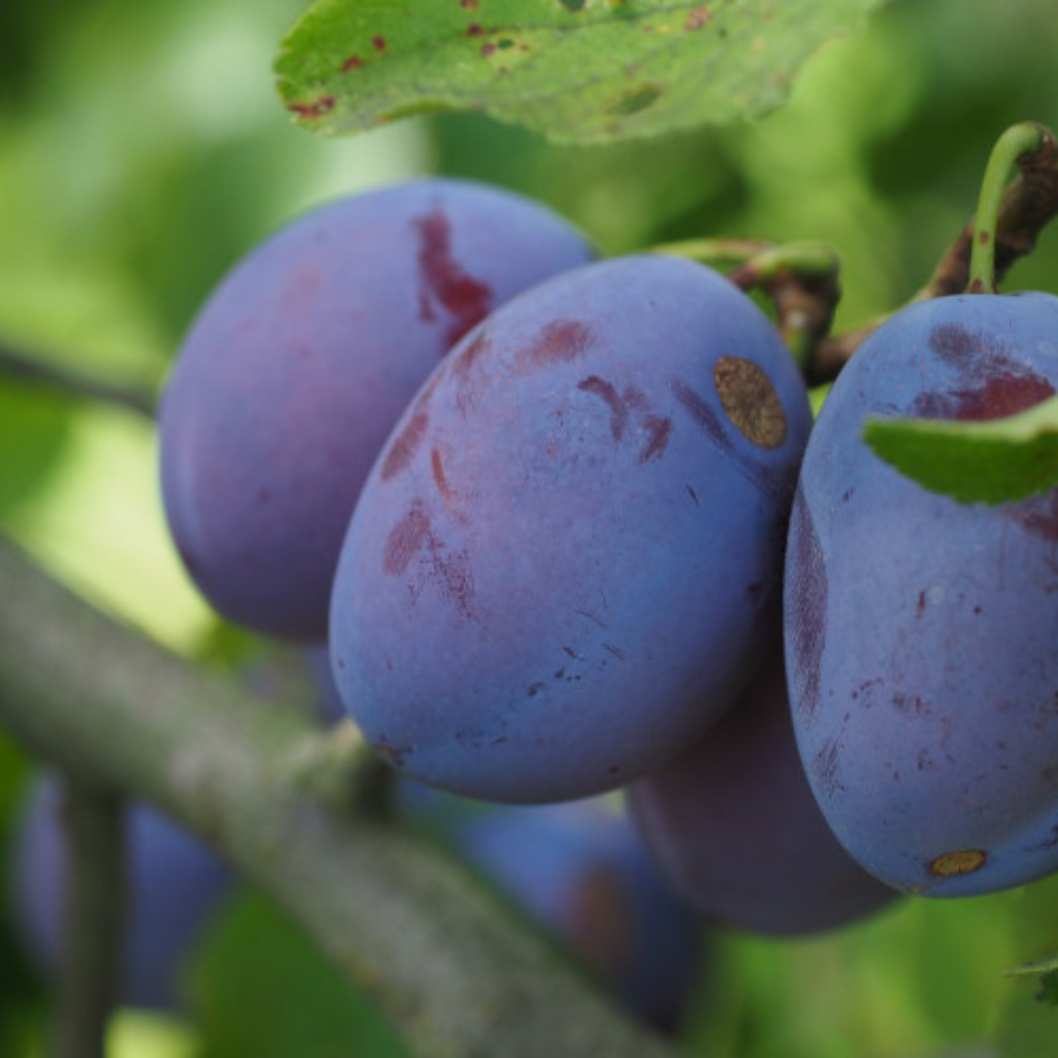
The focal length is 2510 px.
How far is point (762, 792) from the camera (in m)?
0.252
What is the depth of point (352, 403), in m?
0.251
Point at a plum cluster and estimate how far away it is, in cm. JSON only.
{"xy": [695, 553], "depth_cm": 21.9}
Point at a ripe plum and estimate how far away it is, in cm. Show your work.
Location: (993, 608)
Endpoints: (972, 891), (1018, 295)
Apparent span = sqrt((1018 - 972)**2 + (891 - 295)**2) = 598 px
Physical span ~ 4.9 cm
Distance = focal length * physical span / apparent span = 2510 * 4.9 / 598 = 20.6 cm
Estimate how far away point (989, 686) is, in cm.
20.2
